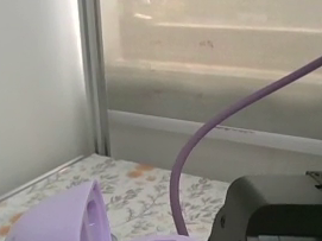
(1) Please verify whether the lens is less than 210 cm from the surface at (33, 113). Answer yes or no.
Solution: Yes.
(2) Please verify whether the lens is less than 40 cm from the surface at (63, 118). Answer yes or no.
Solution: No.
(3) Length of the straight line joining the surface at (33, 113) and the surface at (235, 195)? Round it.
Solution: 70 cm.
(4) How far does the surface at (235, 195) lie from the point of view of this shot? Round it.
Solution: 25 cm.
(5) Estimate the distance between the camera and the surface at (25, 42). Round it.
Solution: 85 cm.
